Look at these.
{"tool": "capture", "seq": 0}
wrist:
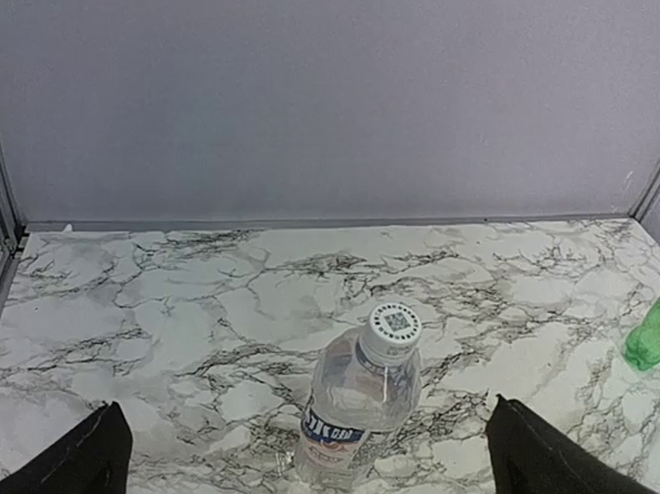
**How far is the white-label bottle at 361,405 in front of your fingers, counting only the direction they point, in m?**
That'd be 0.10 m.

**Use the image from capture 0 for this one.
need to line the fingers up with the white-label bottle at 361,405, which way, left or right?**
Going by the photo, right.

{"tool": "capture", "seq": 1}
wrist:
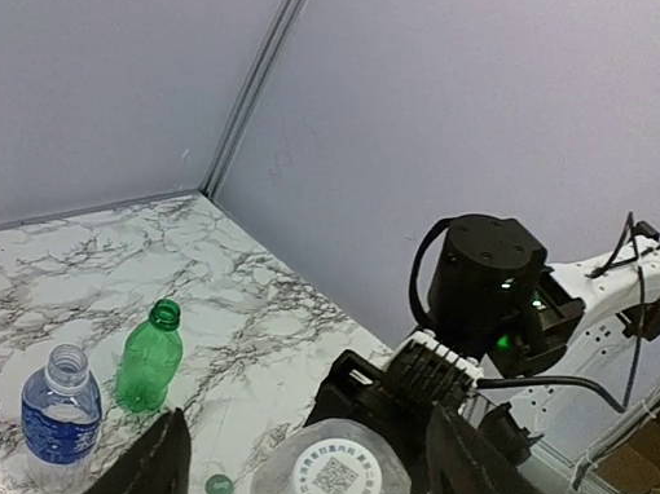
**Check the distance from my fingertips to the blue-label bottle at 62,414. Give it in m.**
Roughly 0.24 m.

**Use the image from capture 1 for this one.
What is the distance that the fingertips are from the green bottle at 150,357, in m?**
The fingertips are 0.36 m from the green bottle at 150,357.

